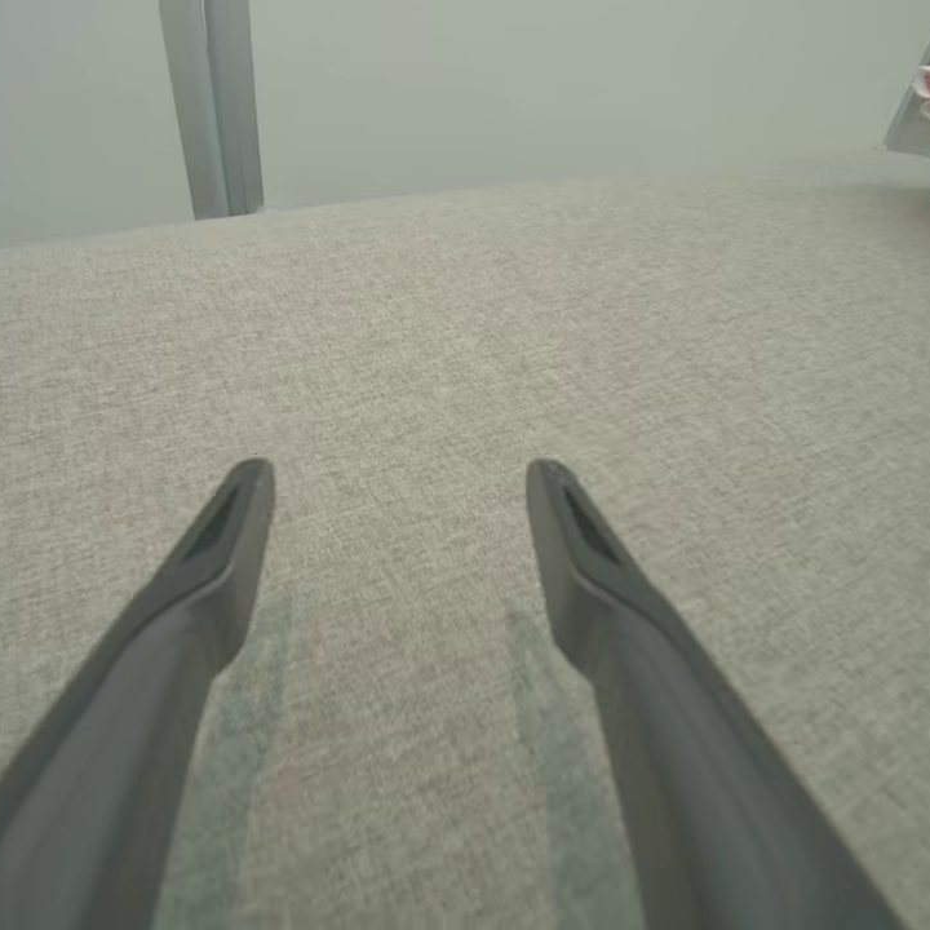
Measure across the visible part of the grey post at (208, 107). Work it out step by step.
True span ≈ 6.8 cm
Endpoints: (177, 110), (254, 104)
Apparent span = √((254 - 177)² + (110 - 104)²) = 77 px
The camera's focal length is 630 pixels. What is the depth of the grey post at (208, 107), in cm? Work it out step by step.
Depth = focal length · true span / apparent span = 630 · 6.8 / 77 = 55.6 cm
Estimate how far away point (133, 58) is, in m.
0.491
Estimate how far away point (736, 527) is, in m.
0.144
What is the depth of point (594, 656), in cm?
8.1
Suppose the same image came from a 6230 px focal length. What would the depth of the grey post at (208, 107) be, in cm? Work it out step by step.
Depth = focal length · true span / apparent span = 6230 · 6.8 / 77 = 550.2 cm
